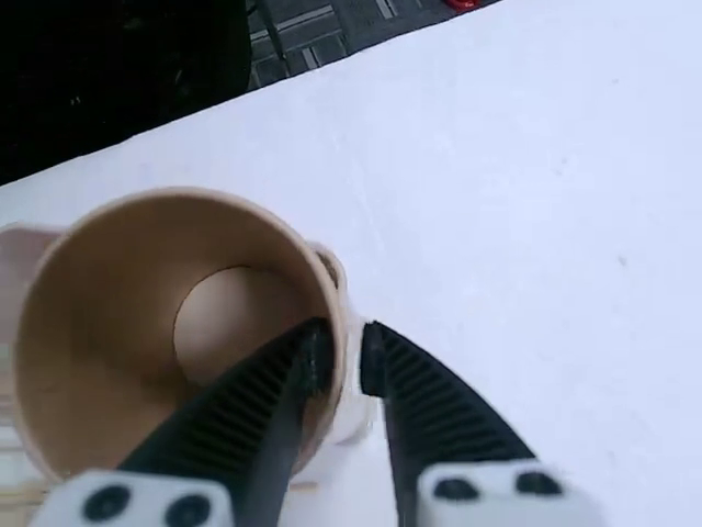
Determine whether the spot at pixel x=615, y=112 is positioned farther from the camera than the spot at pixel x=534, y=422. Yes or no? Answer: Yes.
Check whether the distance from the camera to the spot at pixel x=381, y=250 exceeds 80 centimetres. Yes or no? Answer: No.
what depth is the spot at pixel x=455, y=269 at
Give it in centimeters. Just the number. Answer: 32.7
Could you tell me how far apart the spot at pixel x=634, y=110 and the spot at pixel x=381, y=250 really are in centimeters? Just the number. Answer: 20.0
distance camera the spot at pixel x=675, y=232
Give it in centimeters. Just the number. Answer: 31.4
